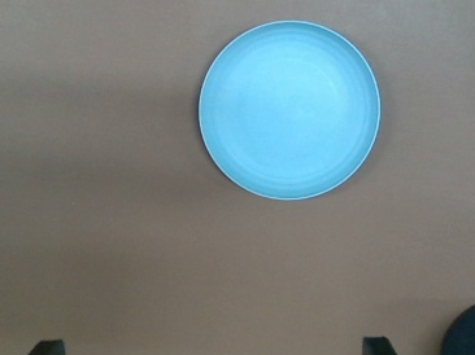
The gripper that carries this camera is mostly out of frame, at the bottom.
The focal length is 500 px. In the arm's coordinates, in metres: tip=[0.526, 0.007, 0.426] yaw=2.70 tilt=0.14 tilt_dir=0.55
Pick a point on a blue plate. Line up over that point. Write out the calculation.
Blue plate: at (288, 92)
Going straight down, the gripper lands at: (264, 129)
Gap right in the picture ≈ 0.029 m
Gap up in the picture ≈ 0.042 m
Picture right, in the arm's axes = (cos(yaw), sin(yaw)) = (cos(2.70), sin(2.70)) = (-0.904, 0.427)
Picture up, in the arm's axes = (-sin(yaw), cos(yaw)) = (-0.427, -0.904)
Move = gap right × picture right + gap up × picture up = 0.029 × (-0.904, 0.427) + 0.042 × (-0.427, -0.904) = (-0.044, -0.026) m
Target = tip + move = (0.526, 0.007) + (-0.044, -0.026) = (0.482, -0.019) m
Distance to move = √((-0.044)² + (-0.026)²) = 0.051 m
Lined up before moving (within 0.02 m)? 0.051 ≥ 0.02, so no
